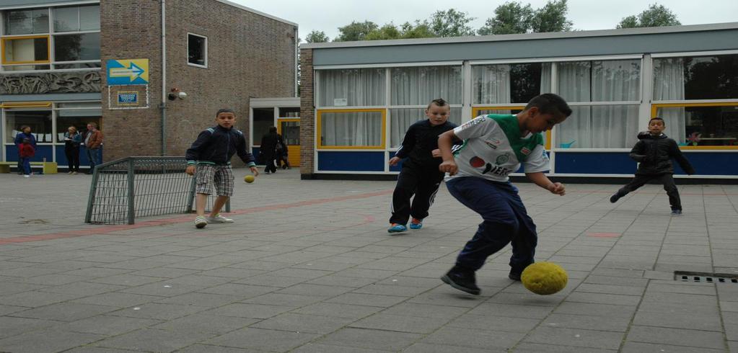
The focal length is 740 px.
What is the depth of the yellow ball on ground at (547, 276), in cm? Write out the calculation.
Edge pixels: (520, 278), (568, 278)
True size ≈ 31.9 cm
Size in the image = 568 - 520 = 48 px
Depth = focal length * true size / size in the image = 740 * 31.9 / 48 = 491.8 cm
